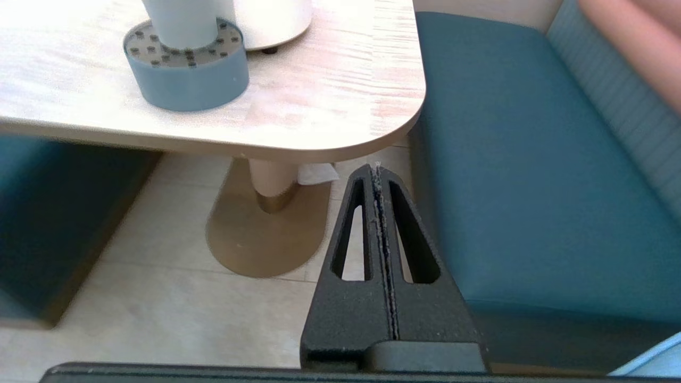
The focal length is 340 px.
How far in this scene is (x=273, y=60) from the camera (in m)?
0.436

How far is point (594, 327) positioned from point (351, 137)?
593 mm

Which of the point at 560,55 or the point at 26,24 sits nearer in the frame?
the point at 26,24

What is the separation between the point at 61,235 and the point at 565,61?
1598mm

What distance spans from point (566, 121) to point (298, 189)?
0.850 m

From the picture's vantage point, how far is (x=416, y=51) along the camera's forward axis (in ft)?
1.573

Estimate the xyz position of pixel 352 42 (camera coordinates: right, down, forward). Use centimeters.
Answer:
(1.4, -21.3, 48.3)

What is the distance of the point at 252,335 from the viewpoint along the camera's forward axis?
0.921 meters

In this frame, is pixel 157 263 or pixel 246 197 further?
pixel 246 197

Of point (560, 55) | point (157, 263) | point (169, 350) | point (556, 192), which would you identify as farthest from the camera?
point (560, 55)

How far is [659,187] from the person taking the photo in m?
0.788

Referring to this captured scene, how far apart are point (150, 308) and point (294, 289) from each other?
1.306ft

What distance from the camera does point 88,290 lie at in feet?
3.131

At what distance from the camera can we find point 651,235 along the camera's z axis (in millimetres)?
681

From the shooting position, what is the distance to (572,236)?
2.162 feet

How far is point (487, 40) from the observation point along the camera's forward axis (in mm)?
1180

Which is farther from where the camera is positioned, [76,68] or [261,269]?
[261,269]

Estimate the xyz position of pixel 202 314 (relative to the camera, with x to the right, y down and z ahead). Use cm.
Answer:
(-38.7, 33.5, 94.3)

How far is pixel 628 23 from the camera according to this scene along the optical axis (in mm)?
864

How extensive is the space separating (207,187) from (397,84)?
981 millimetres

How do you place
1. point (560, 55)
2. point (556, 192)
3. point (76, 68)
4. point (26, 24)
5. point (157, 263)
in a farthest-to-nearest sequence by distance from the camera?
point (560, 55) → point (157, 263) → point (556, 192) → point (26, 24) → point (76, 68)

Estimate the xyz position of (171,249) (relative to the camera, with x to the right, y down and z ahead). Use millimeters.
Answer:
(-528, 175, 1054)

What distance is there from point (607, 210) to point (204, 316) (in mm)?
1012
